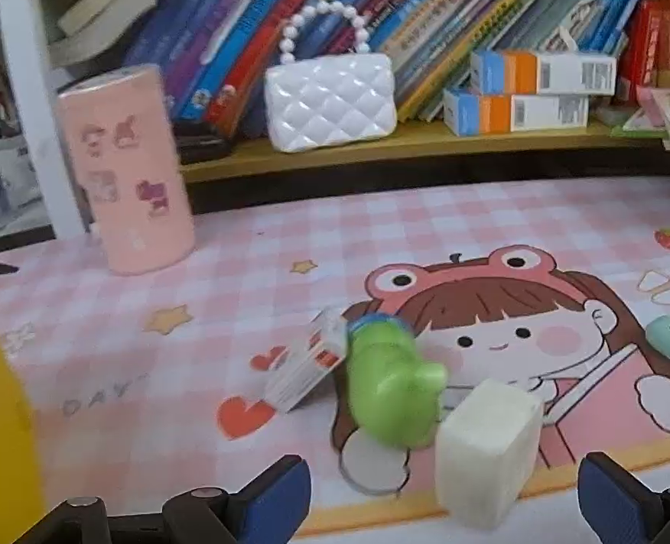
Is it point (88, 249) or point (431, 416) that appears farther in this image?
point (88, 249)

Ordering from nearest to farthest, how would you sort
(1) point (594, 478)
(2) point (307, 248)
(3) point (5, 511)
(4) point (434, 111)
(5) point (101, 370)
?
1. (1) point (594, 478)
2. (3) point (5, 511)
3. (5) point (101, 370)
4. (2) point (307, 248)
5. (4) point (434, 111)

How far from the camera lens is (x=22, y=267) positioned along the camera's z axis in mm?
526

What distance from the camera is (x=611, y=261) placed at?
39.4 centimetres

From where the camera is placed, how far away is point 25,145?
66.6 centimetres

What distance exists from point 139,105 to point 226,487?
0.952 ft

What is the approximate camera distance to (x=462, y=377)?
0.31 metres

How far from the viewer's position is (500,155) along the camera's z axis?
22.36 inches

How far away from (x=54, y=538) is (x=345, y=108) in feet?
1.63

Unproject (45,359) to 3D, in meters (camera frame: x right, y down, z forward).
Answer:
(-0.217, 0.058, 0.382)

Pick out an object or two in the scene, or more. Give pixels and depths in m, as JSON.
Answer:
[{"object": "pink worktop", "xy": [215, 273], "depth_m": 0.448}, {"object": "white block", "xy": [486, 457], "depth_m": 0.200}, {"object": "green toy", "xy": [395, 392], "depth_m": 0.249}]

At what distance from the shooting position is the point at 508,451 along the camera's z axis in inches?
7.94

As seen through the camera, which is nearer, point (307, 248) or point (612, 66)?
point (307, 248)

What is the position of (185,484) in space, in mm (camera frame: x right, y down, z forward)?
(-79, 104, 269)

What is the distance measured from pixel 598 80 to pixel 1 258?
2.151ft

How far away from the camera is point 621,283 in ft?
1.20

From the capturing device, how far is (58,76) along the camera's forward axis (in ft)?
1.70
